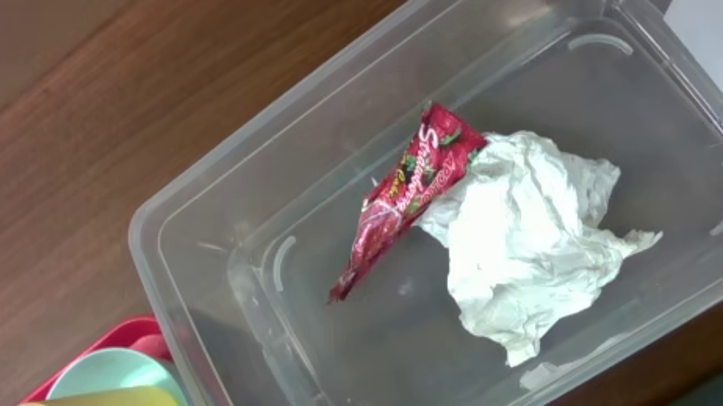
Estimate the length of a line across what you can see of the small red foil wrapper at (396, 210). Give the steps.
Actual size ≈ 13.5 cm
Edges: (334, 300), (461, 119)
Apparent size = sqrt((461 - 334)^2 + (300 - 119)^2) = 221 px
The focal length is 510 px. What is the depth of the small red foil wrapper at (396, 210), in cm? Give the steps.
Distance = focal length * actual size / apparent size = 510 * 13.5 / 221 = 31.2 cm
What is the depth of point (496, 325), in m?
0.298
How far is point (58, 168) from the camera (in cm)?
40.8
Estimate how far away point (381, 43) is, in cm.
24.9
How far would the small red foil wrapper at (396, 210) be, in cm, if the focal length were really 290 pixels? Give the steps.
Distance = focal length * actual size / apparent size = 290 * 13.5 / 221 = 17.7 cm
